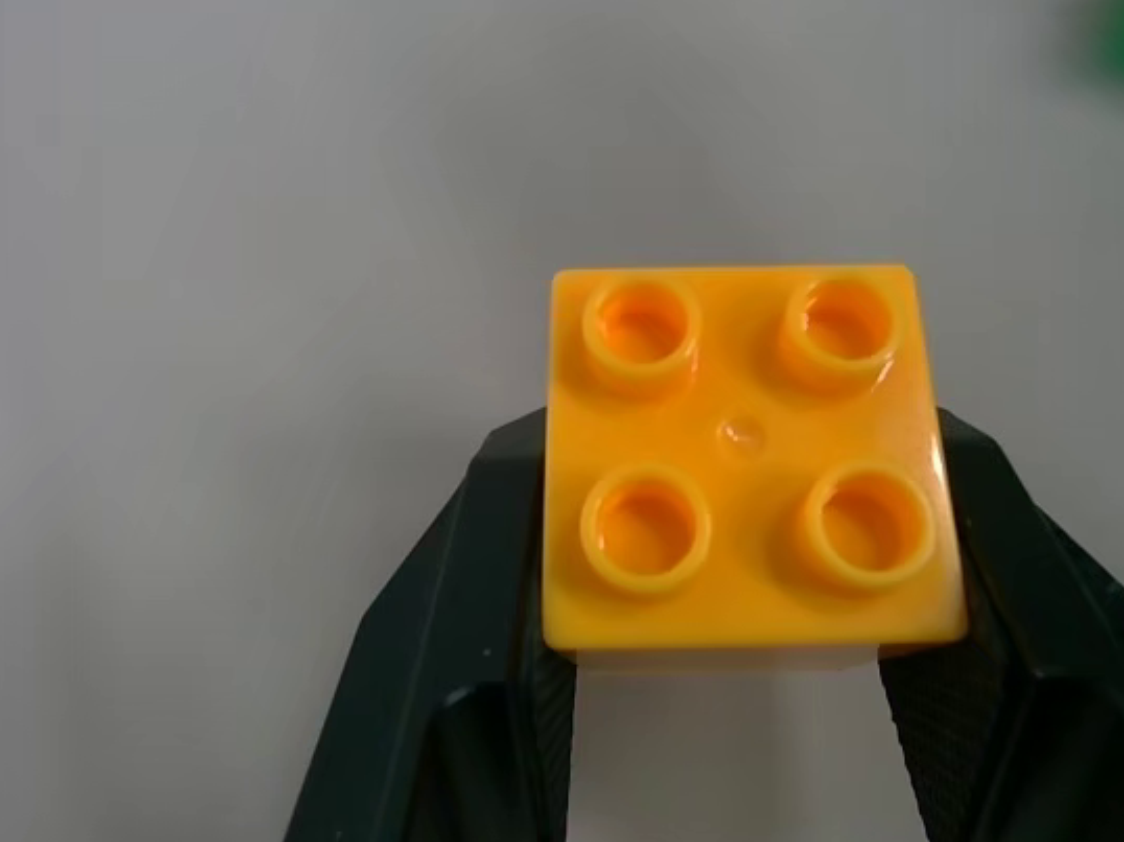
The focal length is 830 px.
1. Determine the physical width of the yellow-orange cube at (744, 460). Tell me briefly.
Something like 34 mm.
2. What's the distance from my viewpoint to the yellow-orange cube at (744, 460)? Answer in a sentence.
The camera is 71 mm from the yellow-orange cube at (744, 460).
